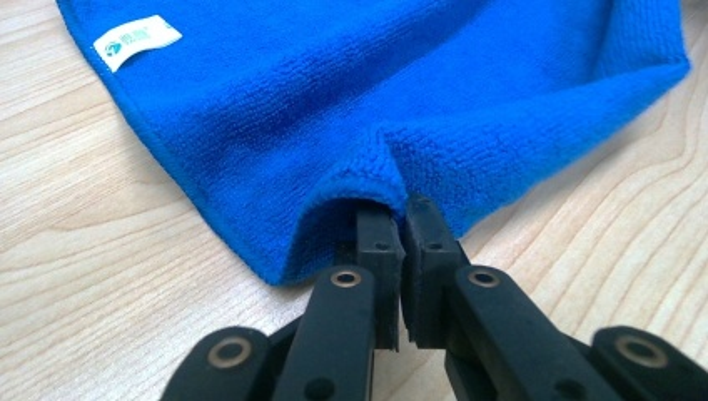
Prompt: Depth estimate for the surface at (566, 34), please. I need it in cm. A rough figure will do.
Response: Estimated at 20 cm.

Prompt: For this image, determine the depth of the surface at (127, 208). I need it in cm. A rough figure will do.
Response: It's about 13 cm away.

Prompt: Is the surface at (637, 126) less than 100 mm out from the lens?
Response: No

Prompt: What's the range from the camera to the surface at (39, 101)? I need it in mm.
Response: It's about 147 mm away.

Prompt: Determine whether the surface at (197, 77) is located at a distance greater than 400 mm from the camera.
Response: No

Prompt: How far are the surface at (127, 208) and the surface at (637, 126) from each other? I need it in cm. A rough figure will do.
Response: Around 22 cm, point to point.

